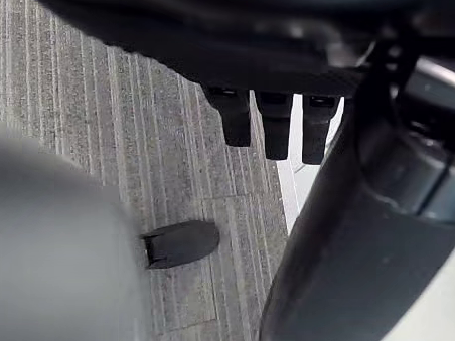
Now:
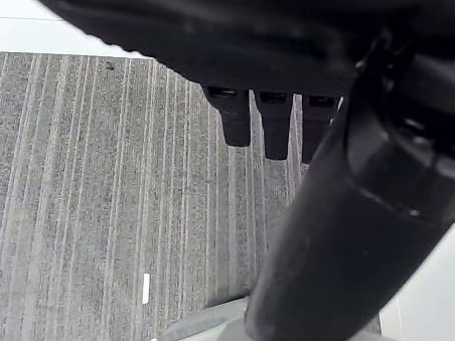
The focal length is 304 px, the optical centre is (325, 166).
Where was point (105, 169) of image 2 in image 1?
out of view
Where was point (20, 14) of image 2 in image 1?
out of view
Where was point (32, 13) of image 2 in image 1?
out of view
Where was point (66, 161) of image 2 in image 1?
out of view
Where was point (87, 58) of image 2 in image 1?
out of view
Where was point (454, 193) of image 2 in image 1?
on the gripper
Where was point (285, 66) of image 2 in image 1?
on the gripper
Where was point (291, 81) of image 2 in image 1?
on the gripper
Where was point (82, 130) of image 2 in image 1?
out of view
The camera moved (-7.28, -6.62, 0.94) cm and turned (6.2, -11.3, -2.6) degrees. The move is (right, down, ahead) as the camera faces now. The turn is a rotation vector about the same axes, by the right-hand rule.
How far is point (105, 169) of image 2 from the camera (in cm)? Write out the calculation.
Match in image 1: out of view, so can't triangulate
Depth ≈ 59.2 cm
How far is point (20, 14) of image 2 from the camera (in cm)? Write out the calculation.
Match in image 1: out of view, so can't triangulate
Depth ≈ 53.3 cm
